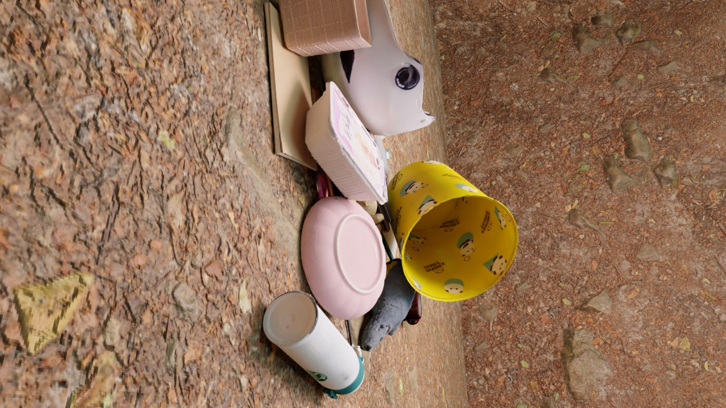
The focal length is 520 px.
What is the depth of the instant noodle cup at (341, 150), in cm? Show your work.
Edge pixels: (313, 104), (383, 203)
Actual span ≈ 18.7 cm
Span in the image = √((383 - 313)² + (203 - 104)²) = 121 px
Depth = focal length · actual span / span in the image = 520 · 18.7 / 121 = 80.4 cm
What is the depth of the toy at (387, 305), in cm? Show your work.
Edge pixels: (401, 261), (363, 350)
Actual span ≈ 20.1 cm
Span in the image = √((401 - 363)² + (350 - 261)²) = 97 px
Depth = focal length · actual span / span in the image = 520 · 20.1 / 97 = 107.8 cm
